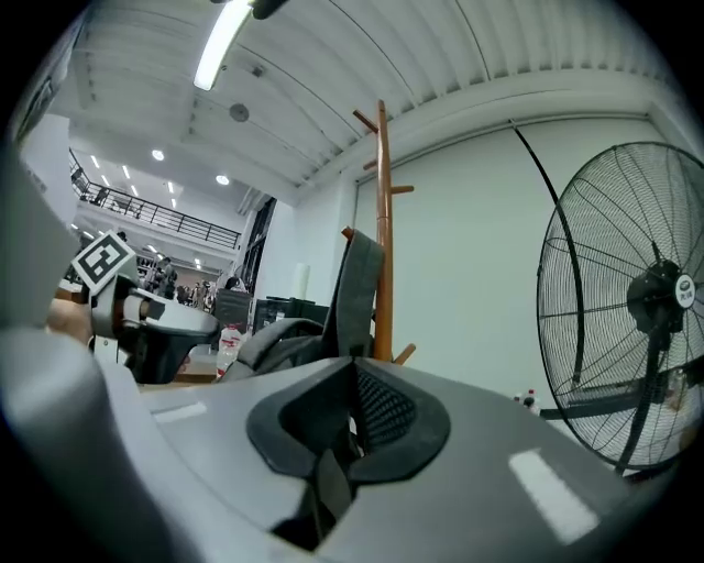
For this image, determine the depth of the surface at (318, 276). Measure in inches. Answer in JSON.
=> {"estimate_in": 64.7}
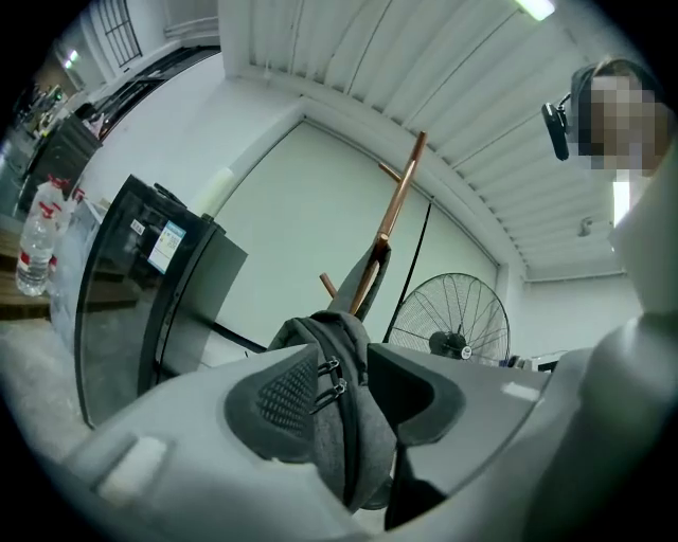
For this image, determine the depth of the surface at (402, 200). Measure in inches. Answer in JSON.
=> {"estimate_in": 15.9}
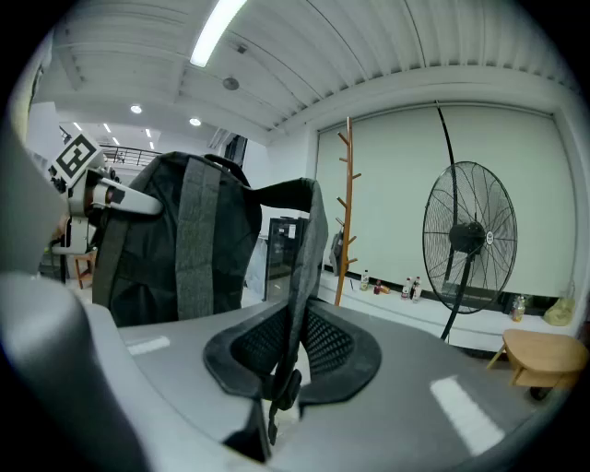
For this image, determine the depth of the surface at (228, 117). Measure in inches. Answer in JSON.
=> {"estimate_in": 76.2}
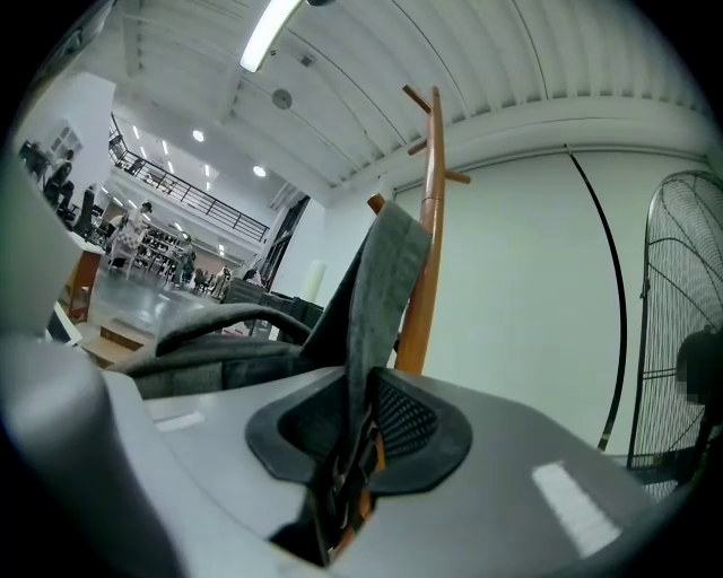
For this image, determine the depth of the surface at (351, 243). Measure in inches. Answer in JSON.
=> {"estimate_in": 64.7}
